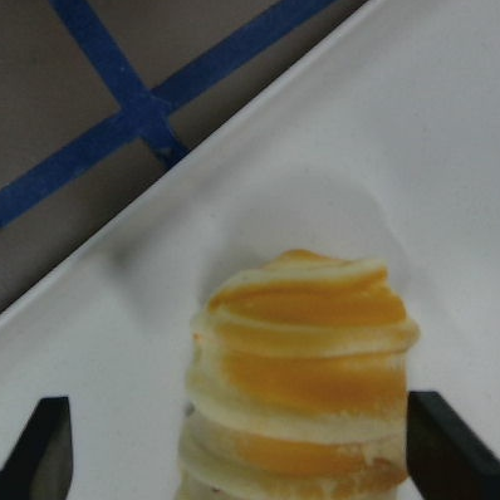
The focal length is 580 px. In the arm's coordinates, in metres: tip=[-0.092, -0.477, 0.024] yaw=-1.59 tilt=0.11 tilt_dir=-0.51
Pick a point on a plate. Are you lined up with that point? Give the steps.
Plate: pixel (422, 142)
Spot straight below the gripper: (235, 408)
Error right in the picture ≈ 0.065 m
Error up in the picture ≈ 0.074 m
Picture right, in the arm's axes = (cos(yaw), sin(yaw)) = (cos(-1.59), sin(-1.59)) = (-0.019, -1.000)
Picture up, in the arm's axes = (-sin(yaw), cos(yaw)) = (1.000, -0.019)
Move = error right * picture right + error up * picture up = 0.065 * (-0.019, -1.000) + 0.074 * (1.000, -0.019) = (0.073, -0.066) m
Target = tip + move = (-0.092, -0.477) + (0.073, -0.066) = (-0.019, -0.543) m
Length of the move = sqrt(0.073^2 + (-0.066)^2) = 0.098 m
Lined up (within 0.02 m)? 0.098 >= 0.02, so no
